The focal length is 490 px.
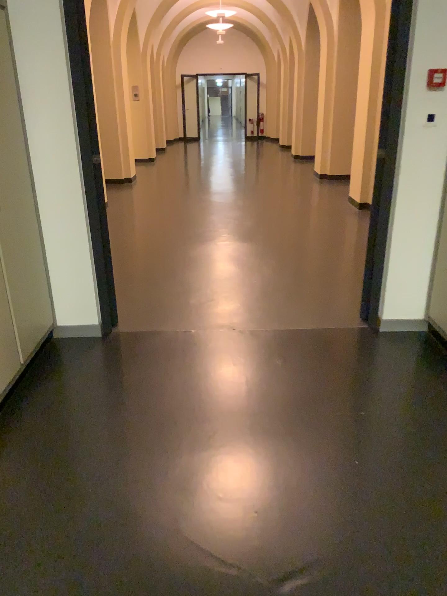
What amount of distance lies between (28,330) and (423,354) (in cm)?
223

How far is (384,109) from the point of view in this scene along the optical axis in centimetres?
279

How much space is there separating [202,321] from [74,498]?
1.65m

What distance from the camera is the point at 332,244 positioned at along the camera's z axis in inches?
194

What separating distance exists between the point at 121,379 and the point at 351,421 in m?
1.21

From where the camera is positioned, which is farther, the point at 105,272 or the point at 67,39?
the point at 105,272

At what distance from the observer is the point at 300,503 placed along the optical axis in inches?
72.0

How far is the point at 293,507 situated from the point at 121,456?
0.75 metres

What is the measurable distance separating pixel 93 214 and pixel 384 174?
5.69 feet

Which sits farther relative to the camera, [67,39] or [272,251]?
[272,251]

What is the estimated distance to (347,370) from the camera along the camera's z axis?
2.71m

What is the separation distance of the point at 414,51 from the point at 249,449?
2208 mm

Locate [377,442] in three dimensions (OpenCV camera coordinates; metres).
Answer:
(0.67, 0.65, 2.14)

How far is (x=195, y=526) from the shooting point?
5.69 feet

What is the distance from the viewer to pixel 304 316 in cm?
340

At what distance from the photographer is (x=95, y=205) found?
2896 millimetres

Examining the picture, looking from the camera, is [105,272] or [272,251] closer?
[105,272]

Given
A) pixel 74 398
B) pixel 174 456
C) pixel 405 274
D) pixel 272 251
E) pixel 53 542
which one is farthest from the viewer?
pixel 272 251

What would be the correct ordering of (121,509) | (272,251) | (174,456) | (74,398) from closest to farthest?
(121,509)
(174,456)
(74,398)
(272,251)

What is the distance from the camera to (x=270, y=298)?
3719mm

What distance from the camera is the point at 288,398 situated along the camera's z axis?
2.47m

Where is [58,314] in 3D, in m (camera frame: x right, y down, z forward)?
(-1.04, 0.14, 3.11)

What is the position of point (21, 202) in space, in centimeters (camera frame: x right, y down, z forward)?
(-103, -46, 253)
